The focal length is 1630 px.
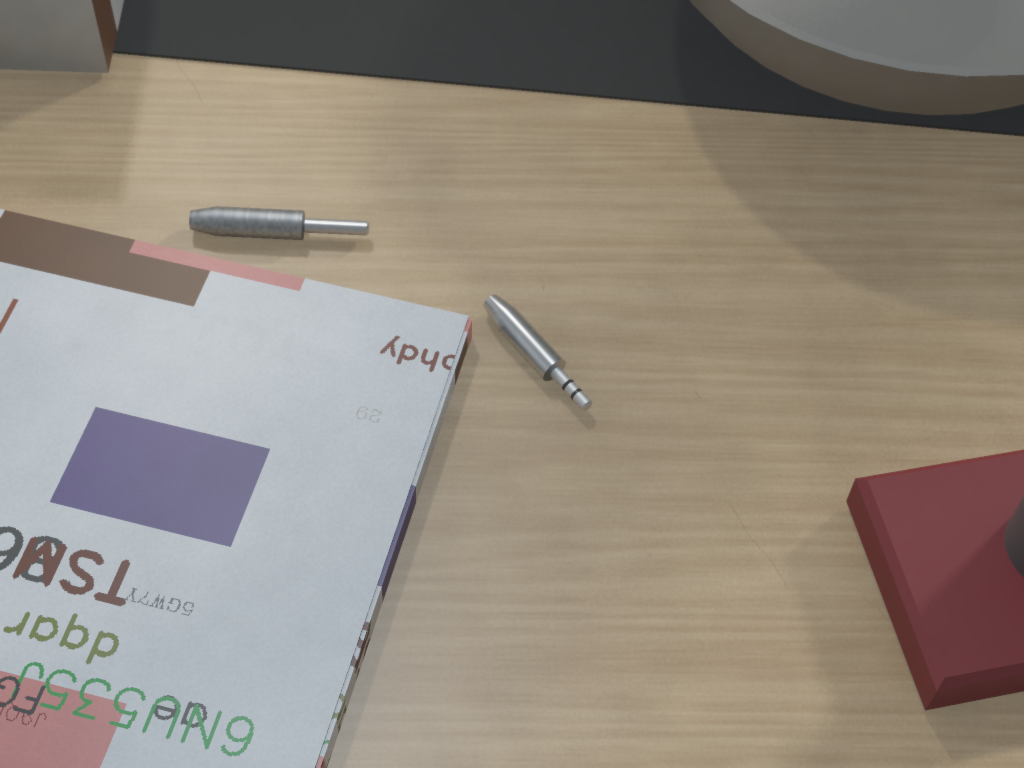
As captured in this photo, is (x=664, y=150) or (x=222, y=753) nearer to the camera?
(x=222, y=753)

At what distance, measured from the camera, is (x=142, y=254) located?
0.434 metres

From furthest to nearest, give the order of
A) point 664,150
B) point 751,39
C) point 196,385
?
1. point 664,150
2. point 751,39
3. point 196,385

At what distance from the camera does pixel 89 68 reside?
479 millimetres

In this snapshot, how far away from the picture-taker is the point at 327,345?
0.419 meters

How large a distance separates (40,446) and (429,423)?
95 mm

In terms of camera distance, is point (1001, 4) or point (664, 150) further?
point (1001, 4)

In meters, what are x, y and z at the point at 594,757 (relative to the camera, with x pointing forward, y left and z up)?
(0.369, -0.019, -0.084)

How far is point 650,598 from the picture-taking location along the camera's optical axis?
0.392m

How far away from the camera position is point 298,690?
36.6cm

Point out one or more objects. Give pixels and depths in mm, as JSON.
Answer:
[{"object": "plug", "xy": [268, 223], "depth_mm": 444}]

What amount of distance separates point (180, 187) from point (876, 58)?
19.3cm

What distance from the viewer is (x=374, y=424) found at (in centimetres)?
40.6

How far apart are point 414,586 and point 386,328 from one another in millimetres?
71

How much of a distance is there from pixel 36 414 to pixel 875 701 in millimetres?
214

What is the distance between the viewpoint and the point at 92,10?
18.12 inches

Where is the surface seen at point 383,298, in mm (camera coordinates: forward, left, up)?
(428, 34, 22)

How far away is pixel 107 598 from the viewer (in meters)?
0.377
